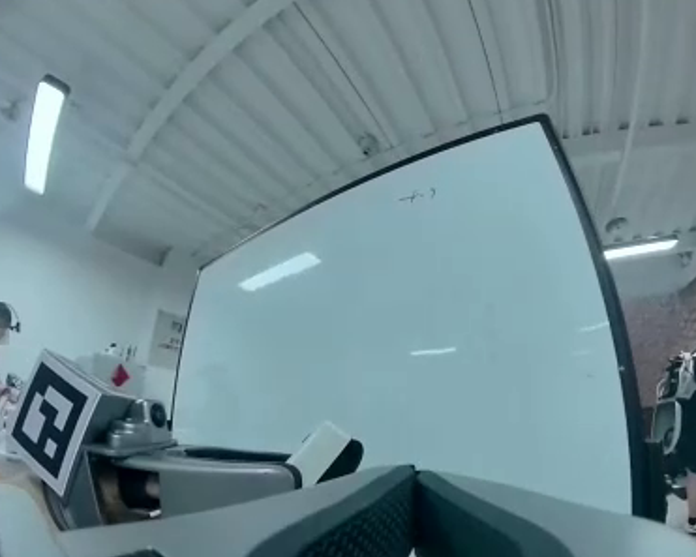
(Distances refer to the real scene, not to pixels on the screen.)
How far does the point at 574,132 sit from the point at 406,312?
176.4cm

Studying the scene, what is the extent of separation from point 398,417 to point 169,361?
321.4cm

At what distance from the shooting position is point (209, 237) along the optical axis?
2.700m

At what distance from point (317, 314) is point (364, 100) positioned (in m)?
1.407

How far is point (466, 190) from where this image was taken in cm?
43.6

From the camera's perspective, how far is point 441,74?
1274mm

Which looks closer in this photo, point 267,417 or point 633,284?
point 267,417

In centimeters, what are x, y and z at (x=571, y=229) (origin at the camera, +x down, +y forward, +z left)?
(-7.7, 30.3, -28.5)

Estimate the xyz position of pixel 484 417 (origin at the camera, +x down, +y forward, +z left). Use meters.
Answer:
(0.161, 0.278, -0.156)

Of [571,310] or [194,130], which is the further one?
[194,130]

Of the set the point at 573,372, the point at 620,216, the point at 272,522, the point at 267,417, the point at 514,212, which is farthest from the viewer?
the point at 620,216

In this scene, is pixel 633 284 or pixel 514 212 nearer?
pixel 514 212

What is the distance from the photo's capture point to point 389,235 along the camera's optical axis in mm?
497

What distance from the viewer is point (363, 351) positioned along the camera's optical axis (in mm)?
430

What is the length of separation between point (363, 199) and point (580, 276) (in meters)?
0.426

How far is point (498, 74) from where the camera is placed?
1183mm

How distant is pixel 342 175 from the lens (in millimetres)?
1977

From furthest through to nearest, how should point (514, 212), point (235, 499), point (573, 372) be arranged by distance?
point (514, 212) > point (573, 372) > point (235, 499)

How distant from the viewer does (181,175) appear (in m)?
2.030

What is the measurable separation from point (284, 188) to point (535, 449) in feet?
7.244

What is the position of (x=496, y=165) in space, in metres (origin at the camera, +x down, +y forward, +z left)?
(-0.195, 0.420, -0.231)

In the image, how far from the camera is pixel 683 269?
1.581m

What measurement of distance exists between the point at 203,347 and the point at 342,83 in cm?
139.6
